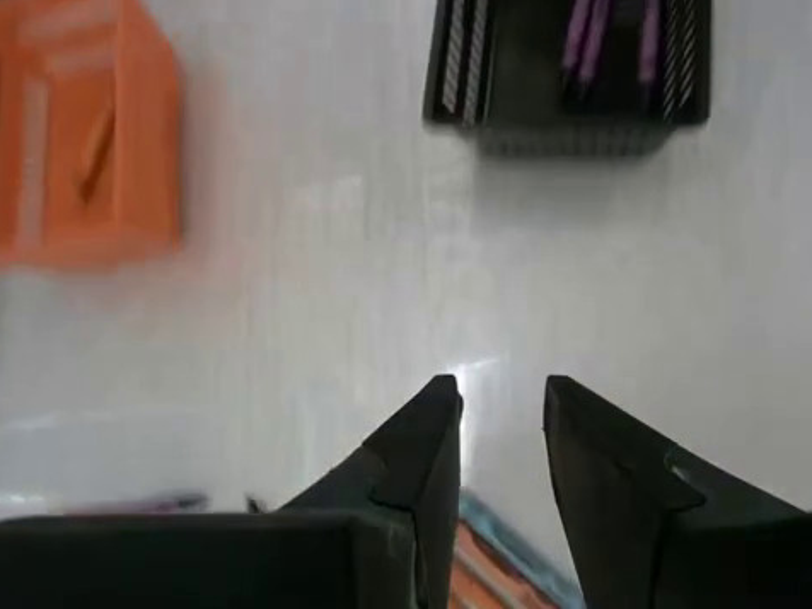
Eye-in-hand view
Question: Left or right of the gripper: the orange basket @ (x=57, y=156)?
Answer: Left.

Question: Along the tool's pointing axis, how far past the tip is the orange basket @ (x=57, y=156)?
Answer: 25.3 cm.

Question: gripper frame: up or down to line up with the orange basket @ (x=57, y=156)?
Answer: Up.

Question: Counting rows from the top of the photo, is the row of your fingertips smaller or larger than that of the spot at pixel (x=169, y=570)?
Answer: Smaller.

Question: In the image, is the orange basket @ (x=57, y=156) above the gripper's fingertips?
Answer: Yes.

